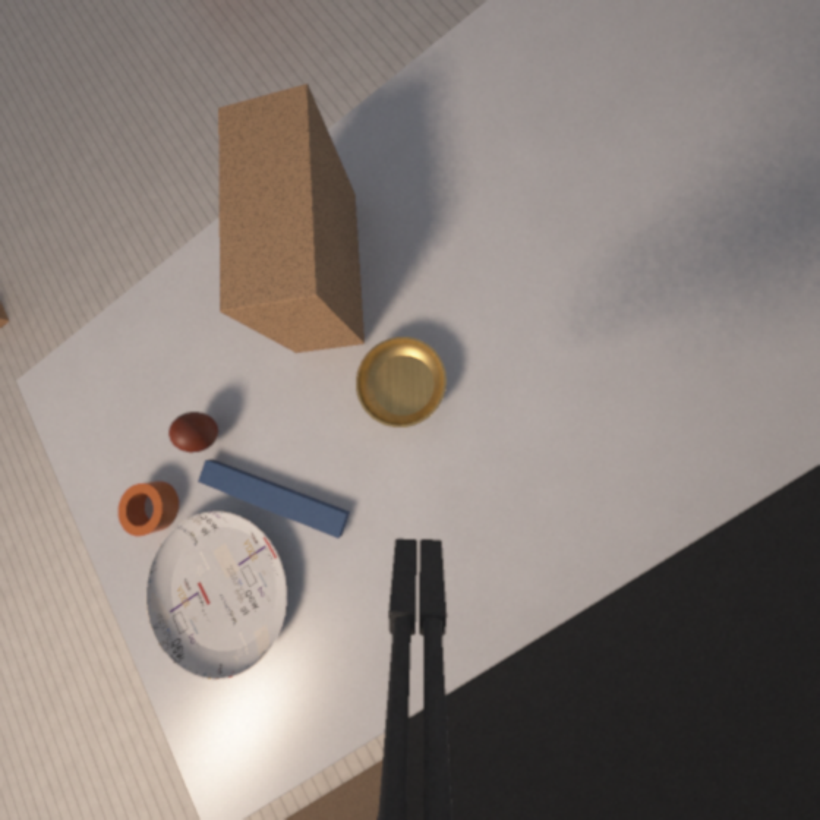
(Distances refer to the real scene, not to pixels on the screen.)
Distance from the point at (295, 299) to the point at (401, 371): 4.5 inches
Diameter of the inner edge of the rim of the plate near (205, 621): 5.6 inches
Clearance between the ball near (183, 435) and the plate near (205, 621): 2.2 inches
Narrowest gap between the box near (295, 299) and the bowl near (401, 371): 0.7 inches
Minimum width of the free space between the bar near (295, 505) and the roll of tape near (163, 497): 1.4 inches
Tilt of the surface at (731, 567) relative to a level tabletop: 90°
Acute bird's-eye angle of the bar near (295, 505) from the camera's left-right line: 18°
